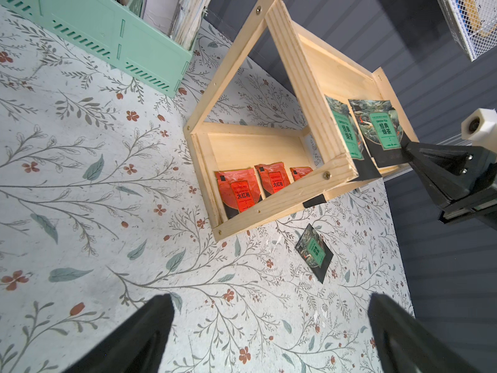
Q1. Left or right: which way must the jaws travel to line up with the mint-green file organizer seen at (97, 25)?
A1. Left.

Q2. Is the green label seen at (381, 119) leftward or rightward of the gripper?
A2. Right.

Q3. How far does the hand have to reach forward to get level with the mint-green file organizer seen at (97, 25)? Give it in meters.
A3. 0.260 meters.

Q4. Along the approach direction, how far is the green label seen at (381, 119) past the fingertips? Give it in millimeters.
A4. 236 millimeters.

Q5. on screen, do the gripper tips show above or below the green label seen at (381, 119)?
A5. Below.

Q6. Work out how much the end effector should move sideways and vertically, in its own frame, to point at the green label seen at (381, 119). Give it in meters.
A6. Right: 0.158 meters and up: 0.034 meters.

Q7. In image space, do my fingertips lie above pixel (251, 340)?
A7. Yes.

